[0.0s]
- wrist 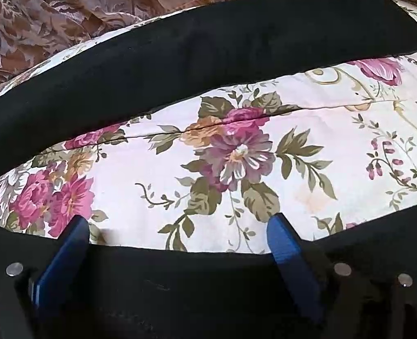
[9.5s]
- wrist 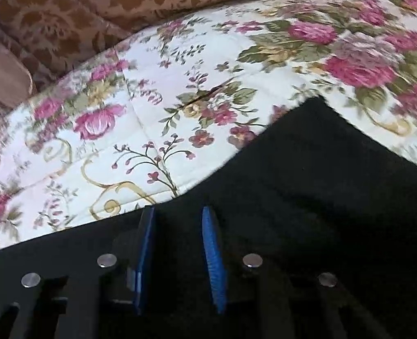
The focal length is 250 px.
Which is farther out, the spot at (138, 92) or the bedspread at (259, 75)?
the spot at (138, 92)
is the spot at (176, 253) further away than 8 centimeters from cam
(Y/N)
Y
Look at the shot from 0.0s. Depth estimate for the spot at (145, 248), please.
11.4 centimeters
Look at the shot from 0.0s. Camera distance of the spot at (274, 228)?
10.4 centimeters
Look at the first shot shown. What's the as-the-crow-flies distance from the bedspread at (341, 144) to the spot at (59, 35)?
47.7 centimeters
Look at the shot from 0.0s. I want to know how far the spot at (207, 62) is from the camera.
18.1 centimeters
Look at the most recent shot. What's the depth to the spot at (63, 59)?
39.5 centimeters
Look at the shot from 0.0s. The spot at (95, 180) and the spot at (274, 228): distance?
10.7 centimeters
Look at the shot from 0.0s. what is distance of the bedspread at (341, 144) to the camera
13.2 centimeters
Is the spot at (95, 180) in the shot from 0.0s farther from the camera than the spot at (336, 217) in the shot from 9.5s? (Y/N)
Y
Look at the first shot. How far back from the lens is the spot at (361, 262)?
8.9 centimeters
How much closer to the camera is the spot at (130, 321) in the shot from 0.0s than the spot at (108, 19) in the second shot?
29.5 centimeters
